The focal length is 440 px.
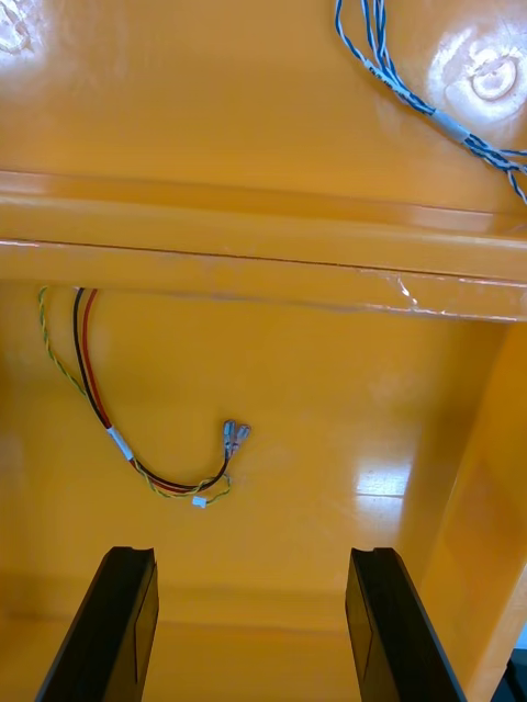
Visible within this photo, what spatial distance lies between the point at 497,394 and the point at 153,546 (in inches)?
9.22

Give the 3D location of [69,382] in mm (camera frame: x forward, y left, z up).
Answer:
(241, 103, -18)

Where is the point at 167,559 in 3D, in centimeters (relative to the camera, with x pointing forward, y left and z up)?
(29.3, 5.9, -14.3)

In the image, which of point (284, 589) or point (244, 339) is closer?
point (244, 339)

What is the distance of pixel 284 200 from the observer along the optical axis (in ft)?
0.65

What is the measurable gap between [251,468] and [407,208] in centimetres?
16.9

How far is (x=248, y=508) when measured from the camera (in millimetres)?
276

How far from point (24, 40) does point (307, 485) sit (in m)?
0.27

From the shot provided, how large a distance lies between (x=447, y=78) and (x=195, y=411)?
203mm

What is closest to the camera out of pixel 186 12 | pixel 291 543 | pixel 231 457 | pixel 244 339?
pixel 186 12

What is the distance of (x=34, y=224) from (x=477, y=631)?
11.82 inches

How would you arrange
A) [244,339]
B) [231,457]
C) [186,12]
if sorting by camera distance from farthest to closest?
1. [231,457]
2. [244,339]
3. [186,12]

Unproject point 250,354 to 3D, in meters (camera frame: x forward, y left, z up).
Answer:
(0.236, 0.002, -0.002)

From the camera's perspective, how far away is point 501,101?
0.622 feet

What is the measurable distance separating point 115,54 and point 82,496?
0.24 metres

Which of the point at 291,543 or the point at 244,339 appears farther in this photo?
the point at 291,543

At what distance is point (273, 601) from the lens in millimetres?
309

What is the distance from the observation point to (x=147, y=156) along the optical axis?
0.648ft

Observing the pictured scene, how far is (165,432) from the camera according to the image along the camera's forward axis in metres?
0.25

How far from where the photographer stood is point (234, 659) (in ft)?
0.99

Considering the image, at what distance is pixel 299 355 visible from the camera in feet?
0.78

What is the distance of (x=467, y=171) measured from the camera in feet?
0.66

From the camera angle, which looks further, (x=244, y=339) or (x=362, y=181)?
(x=244, y=339)
